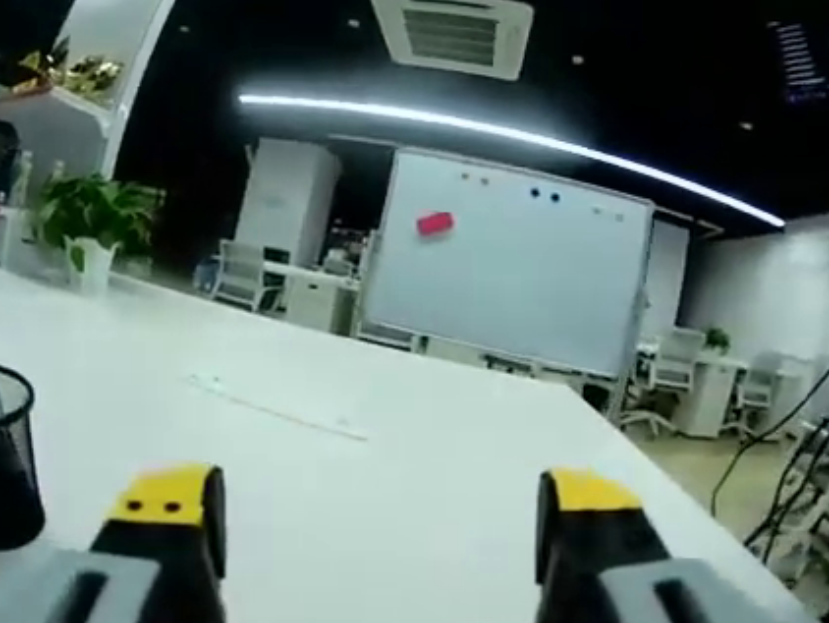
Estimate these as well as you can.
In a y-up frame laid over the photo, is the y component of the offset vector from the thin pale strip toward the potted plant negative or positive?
positive
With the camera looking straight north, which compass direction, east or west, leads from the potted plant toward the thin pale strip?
east
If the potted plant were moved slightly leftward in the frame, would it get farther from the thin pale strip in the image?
yes
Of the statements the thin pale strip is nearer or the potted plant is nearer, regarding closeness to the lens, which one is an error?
the potted plant is nearer
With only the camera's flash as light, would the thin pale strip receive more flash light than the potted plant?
yes
